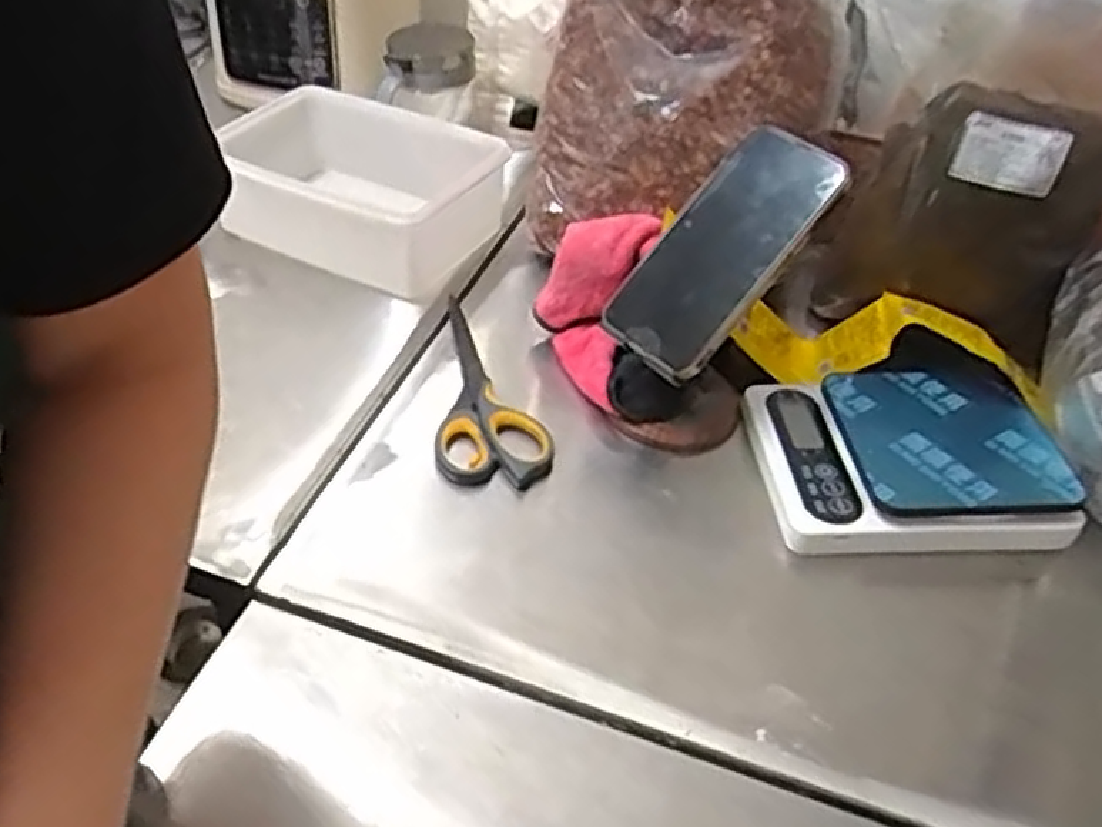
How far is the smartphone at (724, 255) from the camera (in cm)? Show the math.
Edges: (813, 143), (639, 358)
Physical size parallel to the image plane ≈ 17.2 cm
Apparent size = √((813 - 639)² + (358 - 143)²) = 277 px
Focal length ≈ 970 px
Depth = focal length · physical size / apparent size = 970 · 17.2 / 277 = 60.2 cm
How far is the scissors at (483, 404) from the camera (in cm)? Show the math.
Edges: (459, 298), (442, 476)
Physical size parallel to the image plane ≈ 12.2 cm
Apparent size = √((459 - 442)² + (476 - 298)²) = 179 px
Depth = focal length · physical size / apparent size = 970 · 12.2 / 179 = 66.1 cm
